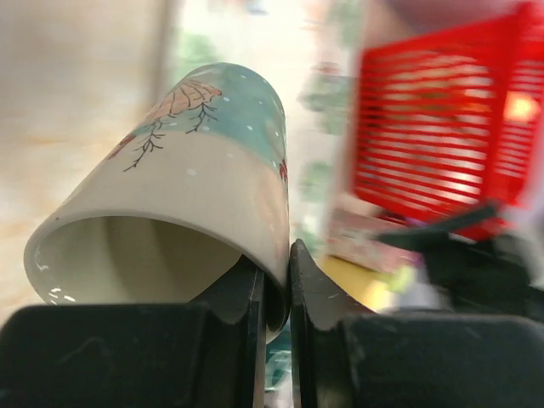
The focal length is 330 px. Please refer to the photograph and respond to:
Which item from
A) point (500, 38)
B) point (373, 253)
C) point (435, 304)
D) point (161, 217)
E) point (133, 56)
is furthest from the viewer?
point (373, 253)

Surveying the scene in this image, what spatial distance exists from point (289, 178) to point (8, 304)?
0.345 meters

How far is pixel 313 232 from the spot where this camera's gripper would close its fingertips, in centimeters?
41.9

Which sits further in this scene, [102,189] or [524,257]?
[524,257]

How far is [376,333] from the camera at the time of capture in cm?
3.2

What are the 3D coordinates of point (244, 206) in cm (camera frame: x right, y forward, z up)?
(-1.1, 11.6, -0.1)

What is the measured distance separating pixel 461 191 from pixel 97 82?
1.515 feet

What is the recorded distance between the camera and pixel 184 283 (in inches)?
6.60

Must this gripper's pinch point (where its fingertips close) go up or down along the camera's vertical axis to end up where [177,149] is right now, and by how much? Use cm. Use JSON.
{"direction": "up", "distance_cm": 3.9}

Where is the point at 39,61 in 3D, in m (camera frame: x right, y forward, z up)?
(-0.179, 0.248, 0.108)

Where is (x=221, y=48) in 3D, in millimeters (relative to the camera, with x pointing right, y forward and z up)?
(-59, 357, 169)

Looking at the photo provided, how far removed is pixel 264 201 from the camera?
0.129m

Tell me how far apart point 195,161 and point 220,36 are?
0.946 feet

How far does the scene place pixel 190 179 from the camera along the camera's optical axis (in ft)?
0.361

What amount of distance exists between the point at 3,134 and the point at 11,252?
9.1 centimetres

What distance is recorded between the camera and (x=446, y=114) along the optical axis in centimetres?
46.1

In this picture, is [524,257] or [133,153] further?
[524,257]

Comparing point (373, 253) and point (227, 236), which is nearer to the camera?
point (227, 236)

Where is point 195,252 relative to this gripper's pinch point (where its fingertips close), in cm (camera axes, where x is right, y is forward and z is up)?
(-4.4, 2.7, -0.7)

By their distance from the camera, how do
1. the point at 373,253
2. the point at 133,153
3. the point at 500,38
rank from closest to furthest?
1. the point at 133,153
2. the point at 500,38
3. the point at 373,253

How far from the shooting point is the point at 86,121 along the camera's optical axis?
27.9cm

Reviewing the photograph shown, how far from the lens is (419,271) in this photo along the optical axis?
372 millimetres

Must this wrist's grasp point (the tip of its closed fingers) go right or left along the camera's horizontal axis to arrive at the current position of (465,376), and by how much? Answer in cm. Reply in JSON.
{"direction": "right", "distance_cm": 1.6}

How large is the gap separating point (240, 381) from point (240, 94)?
14.4 cm

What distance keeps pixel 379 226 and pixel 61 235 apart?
0.496m

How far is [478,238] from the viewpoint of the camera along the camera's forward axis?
33.4 cm

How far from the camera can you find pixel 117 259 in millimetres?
153
